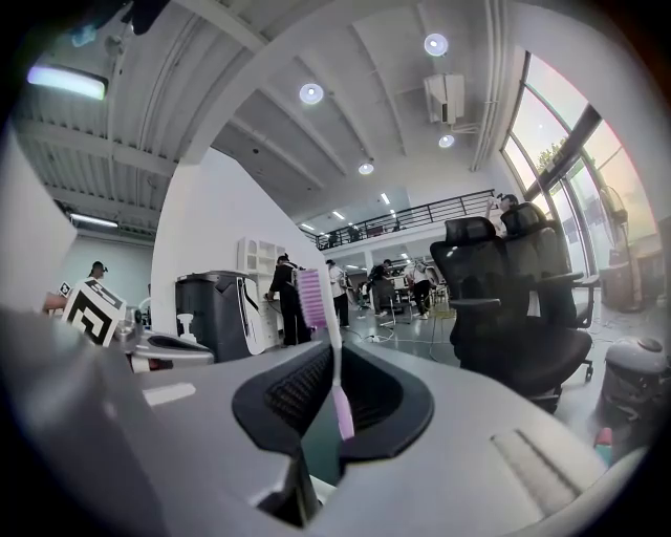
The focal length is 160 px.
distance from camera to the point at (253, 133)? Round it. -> 373 cm.
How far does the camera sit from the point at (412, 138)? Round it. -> 435 cm.
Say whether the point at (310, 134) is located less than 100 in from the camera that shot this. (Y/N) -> N.
